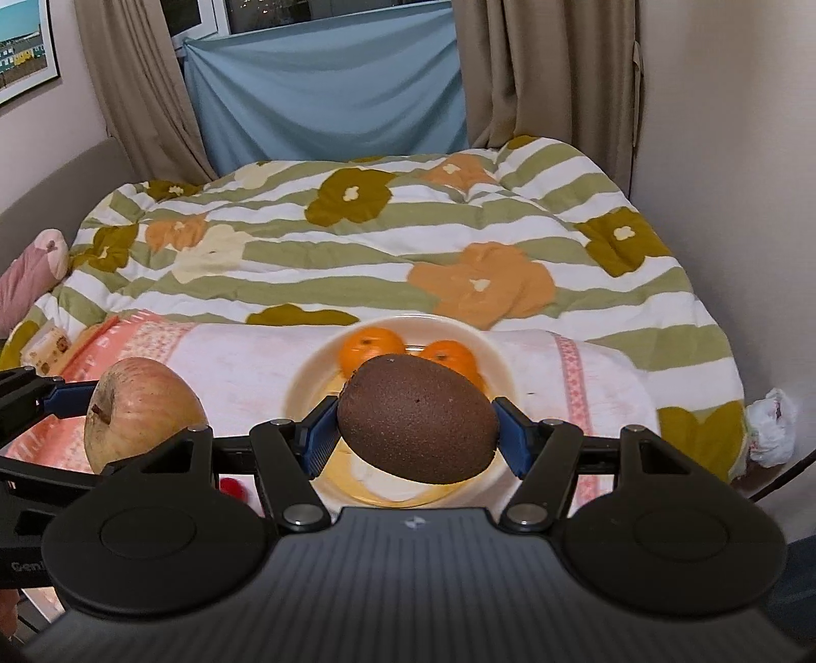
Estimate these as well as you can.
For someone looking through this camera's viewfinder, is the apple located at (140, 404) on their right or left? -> left
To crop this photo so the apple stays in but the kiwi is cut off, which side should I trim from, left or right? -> right
